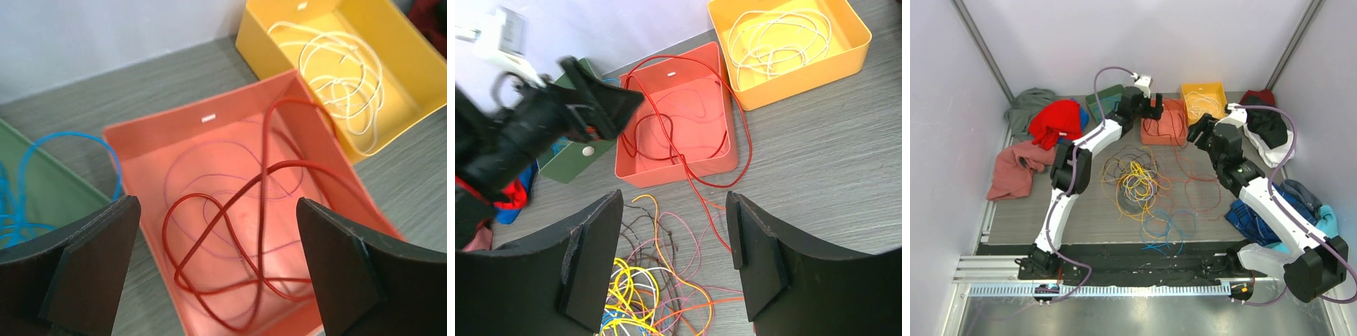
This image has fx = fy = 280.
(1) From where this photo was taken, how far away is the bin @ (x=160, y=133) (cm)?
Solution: approx. 24.3 cm
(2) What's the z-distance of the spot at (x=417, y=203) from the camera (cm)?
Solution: approx. 31.0 cm
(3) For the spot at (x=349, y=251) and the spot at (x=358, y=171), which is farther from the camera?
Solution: the spot at (x=358, y=171)
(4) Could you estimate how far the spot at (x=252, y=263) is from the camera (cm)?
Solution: approx. 25.4 cm
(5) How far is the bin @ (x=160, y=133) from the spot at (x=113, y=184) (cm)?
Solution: approx. 6.7 cm
